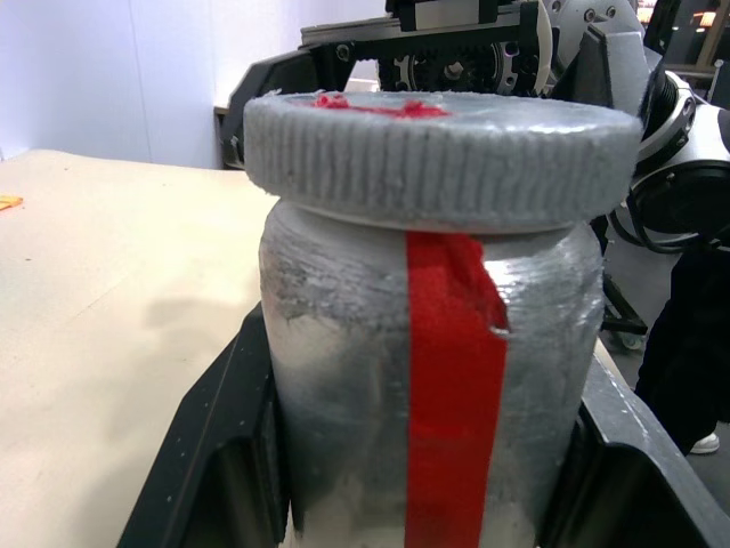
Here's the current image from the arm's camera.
What's the distance from my viewpoint to pixel (74, 341)?
A) 188 mm
B) 115 mm
C) 70 mm
D) 308 mm

D

What's the distance from my viewpoint to pixel (58, 510)?
A) 201 mm
B) 366 mm

A

What's the distance from my viewpoint to pixel (283, 440)?
A) 40 mm
B) 67 mm

B

